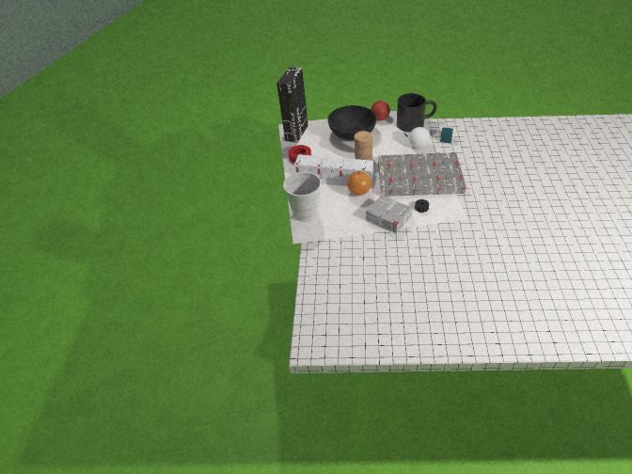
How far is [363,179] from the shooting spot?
1199 millimetres

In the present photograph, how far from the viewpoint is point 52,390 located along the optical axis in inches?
64.30

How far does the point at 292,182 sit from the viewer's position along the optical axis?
46.36 inches

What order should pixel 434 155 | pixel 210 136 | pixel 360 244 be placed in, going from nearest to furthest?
pixel 360 244 → pixel 434 155 → pixel 210 136

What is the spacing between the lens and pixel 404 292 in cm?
101.4

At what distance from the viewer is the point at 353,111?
4.730ft

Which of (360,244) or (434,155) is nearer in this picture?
(360,244)

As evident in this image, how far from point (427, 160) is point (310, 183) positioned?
32.2cm

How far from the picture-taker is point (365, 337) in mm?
948

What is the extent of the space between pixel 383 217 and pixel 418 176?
181mm

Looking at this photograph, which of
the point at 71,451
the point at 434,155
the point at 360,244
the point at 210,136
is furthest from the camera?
the point at 210,136

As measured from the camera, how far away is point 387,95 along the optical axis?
2.747 meters

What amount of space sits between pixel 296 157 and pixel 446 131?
1.356ft

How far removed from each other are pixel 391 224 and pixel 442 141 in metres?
0.380

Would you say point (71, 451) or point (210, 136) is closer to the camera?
point (71, 451)

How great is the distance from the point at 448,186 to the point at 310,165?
346 millimetres

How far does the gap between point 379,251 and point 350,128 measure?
485mm

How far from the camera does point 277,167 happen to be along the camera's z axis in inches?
92.76

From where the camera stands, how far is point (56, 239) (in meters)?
2.126

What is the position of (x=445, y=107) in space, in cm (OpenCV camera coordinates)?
(68.3, -68.3, 262.0)

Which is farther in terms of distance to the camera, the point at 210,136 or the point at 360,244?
the point at 210,136

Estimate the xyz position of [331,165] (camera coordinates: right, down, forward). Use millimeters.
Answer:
(39, -181, 1269)

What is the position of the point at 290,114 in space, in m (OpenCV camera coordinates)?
(-0.068, -0.327, 1.353)
